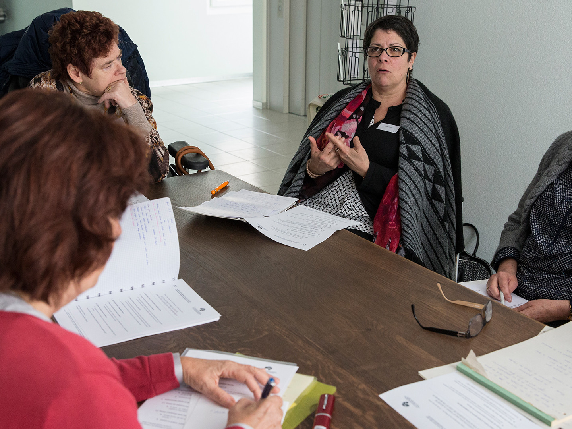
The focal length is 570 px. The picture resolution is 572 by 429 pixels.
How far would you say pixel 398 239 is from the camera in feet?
6.85

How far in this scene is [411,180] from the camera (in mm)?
2115

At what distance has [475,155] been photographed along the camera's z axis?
115 inches

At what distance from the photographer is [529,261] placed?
1.83m

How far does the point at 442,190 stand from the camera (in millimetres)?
2220

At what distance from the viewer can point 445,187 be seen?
2252 millimetres

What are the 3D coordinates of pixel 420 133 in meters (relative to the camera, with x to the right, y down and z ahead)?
(0.51, -0.31, 2.19)

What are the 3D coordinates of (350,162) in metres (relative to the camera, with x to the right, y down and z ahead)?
(0.24, -0.19, 2.14)

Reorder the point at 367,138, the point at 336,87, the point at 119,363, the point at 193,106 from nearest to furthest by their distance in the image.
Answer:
the point at 119,363, the point at 367,138, the point at 336,87, the point at 193,106

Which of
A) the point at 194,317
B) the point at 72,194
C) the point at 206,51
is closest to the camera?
the point at 72,194

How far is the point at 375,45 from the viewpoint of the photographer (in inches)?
90.9

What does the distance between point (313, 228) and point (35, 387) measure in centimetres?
116

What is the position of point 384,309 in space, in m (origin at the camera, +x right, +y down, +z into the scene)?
(0.21, 0.21, 1.25)

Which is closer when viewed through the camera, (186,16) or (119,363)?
(119,363)

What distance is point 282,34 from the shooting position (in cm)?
647

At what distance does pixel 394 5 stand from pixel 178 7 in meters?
5.96

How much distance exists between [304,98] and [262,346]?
5.77m

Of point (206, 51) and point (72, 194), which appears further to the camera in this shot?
point (206, 51)

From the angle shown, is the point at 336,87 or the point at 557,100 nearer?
the point at 557,100

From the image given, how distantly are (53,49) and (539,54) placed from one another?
2.05 meters

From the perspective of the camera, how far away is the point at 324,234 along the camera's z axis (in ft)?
5.42

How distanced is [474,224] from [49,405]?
8.86 feet

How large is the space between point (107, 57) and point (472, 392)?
1888mm
